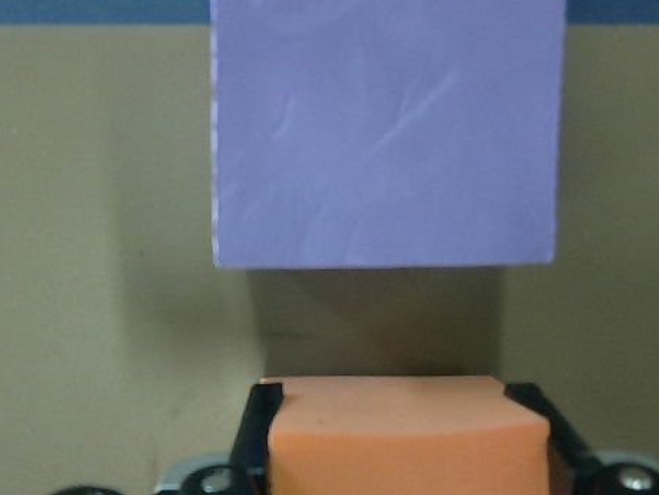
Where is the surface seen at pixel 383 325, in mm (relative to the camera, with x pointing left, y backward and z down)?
(-15, -183, 21)

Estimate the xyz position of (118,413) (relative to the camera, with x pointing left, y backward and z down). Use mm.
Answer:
(57, -183, 45)

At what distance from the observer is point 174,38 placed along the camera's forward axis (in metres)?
0.173

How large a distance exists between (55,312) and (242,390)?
5.3 centimetres

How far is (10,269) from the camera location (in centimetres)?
17.8

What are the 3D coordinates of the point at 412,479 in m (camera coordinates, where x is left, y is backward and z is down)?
(-0.015, -0.121, 0.042)

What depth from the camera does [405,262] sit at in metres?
0.120

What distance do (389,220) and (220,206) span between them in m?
0.030

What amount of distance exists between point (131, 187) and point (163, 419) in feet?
0.206

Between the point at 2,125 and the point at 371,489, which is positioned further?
the point at 2,125

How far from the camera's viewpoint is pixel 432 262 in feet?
0.393

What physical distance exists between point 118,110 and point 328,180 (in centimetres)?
8.2

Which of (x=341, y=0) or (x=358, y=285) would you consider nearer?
(x=341, y=0)

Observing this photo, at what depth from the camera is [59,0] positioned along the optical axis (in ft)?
0.563

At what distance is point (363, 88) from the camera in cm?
11.7

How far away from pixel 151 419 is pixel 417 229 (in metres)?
0.103

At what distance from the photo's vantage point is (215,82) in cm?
11.6

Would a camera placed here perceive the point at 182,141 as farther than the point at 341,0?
Yes

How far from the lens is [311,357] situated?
0.601ft

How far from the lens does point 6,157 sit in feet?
0.574

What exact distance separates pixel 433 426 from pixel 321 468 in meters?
0.023
